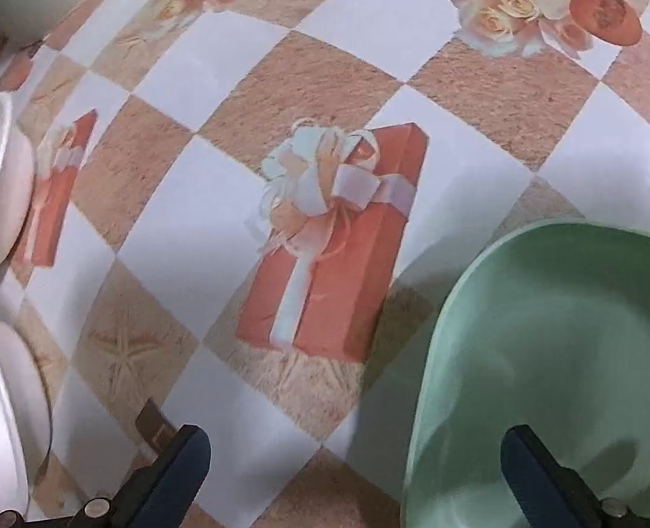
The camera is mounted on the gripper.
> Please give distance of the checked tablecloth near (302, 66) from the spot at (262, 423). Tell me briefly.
About 6.2 inches.
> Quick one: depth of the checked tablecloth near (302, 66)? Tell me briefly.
6.1 inches from the camera.
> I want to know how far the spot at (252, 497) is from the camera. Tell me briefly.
Maybe 5.3 inches.
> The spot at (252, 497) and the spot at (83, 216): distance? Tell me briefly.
My estimate is 6.8 inches.
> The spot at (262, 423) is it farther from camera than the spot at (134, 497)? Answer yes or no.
yes
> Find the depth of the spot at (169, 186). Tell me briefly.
About 6.4 inches.
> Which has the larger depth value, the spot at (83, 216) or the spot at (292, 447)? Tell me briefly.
That's the spot at (83, 216).
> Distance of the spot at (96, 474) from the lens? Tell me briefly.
Estimated at 6.2 inches.
